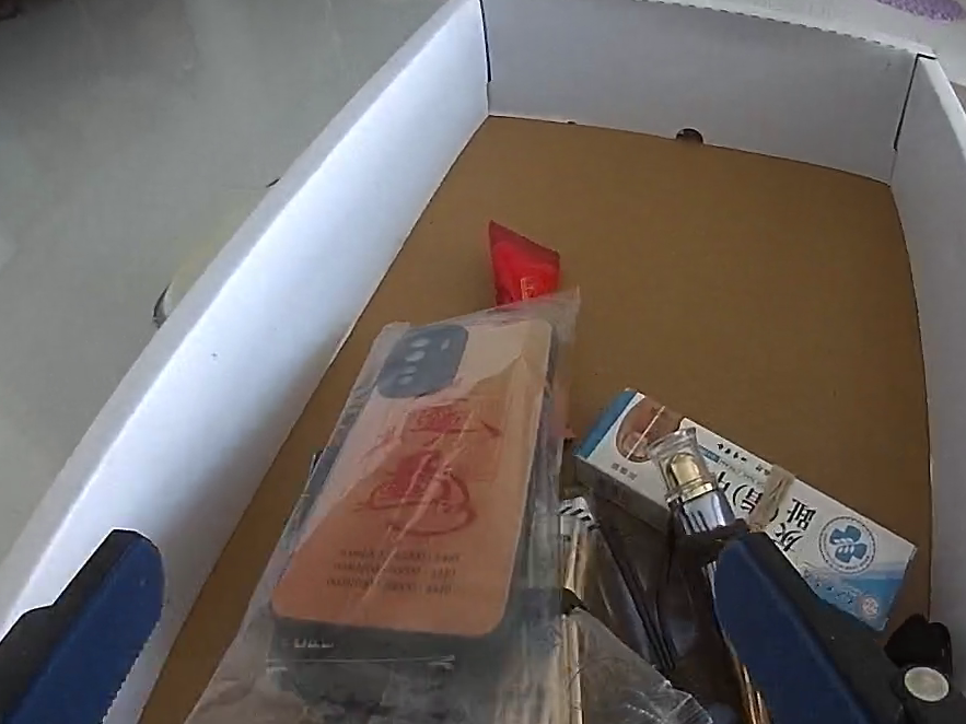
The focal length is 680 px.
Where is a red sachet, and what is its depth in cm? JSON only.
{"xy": [526, 263], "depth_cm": 31.4}
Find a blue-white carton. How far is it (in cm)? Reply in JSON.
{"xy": [831, 528], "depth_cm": 21.4}
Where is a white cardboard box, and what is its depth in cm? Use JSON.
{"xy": [230, 289], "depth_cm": 23.9}
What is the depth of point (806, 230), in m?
0.34
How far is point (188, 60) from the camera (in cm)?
210.9
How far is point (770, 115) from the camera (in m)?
0.37
